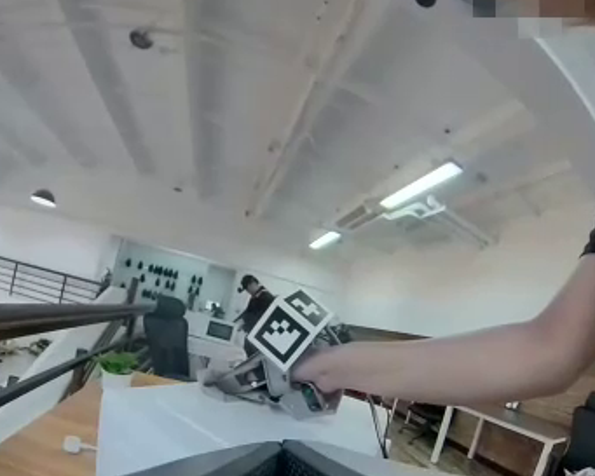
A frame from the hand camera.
the surface at (459, 372) camera depth: 23 cm
closer to viewer the surface at (388, 238) vs the microwave located at (220, 330): The microwave located at (220, 330)
est. distance the surface at (388, 238) to the microwave located at (220, 330): 367 cm
closer: the surface at (56, 220) or the surface at (56, 319): The surface at (56, 319)
the surface at (451, 152) distance from viewpoint: 281 cm
